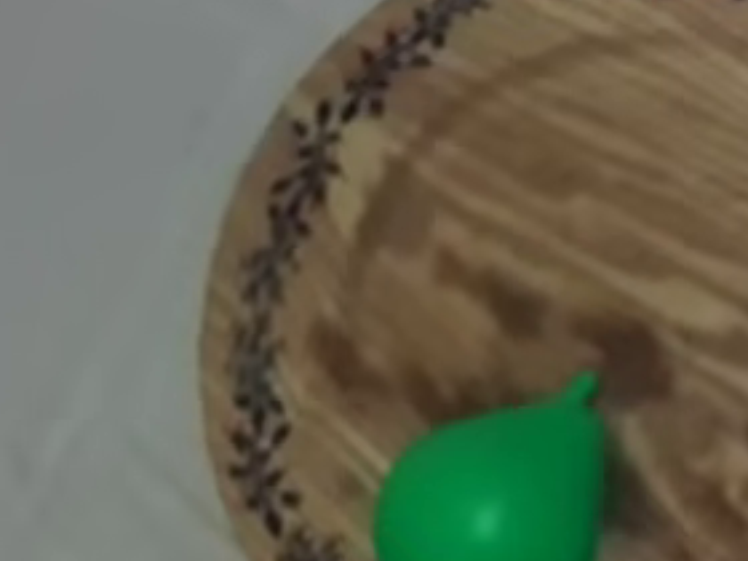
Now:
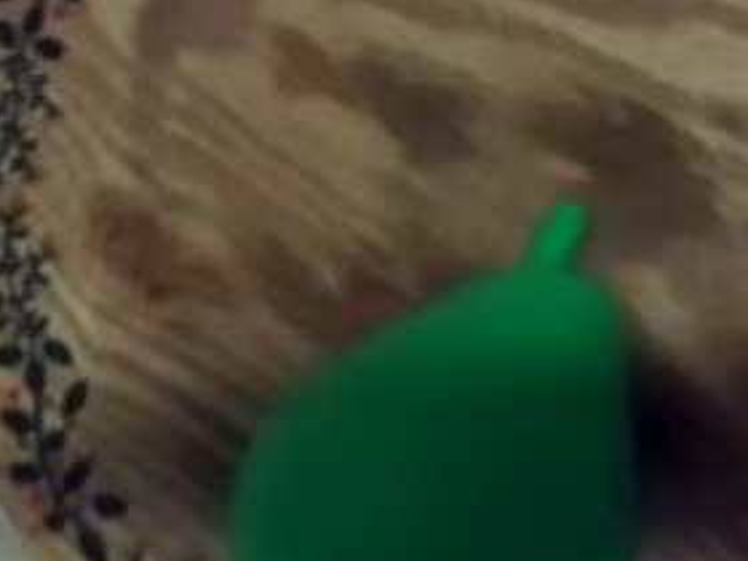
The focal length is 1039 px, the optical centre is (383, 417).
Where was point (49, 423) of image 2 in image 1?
[261, 445]
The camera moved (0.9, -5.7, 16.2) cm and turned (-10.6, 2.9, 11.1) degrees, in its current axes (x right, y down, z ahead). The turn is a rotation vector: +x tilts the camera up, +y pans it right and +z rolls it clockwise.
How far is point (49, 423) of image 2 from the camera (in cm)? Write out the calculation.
Same point in image 1: (261, 445)
Lens distortion: too large to triangulate
Depth ≈ 23.9 cm
